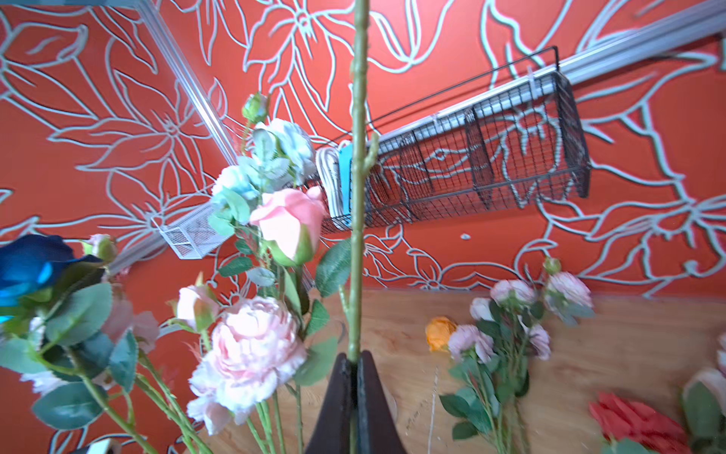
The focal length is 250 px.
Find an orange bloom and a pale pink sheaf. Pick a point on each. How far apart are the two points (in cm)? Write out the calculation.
Orange bloom: at (439, 328), depth: about 51.0 cm
Pale pink sheaf: at (467, 338), depth: about 44.9 cm
Offset across the image: about 3.0 cm
Depth offset = 51.0 - 44.9 = 6.1 cm
Straight-line distance = sqrt(offset across the image^2 + depth offset^2) = sqrt(3.0^2 + 6.1^2) = 6.8 cm
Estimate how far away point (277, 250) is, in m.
0.200
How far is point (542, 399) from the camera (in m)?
0.386
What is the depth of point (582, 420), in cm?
34.8
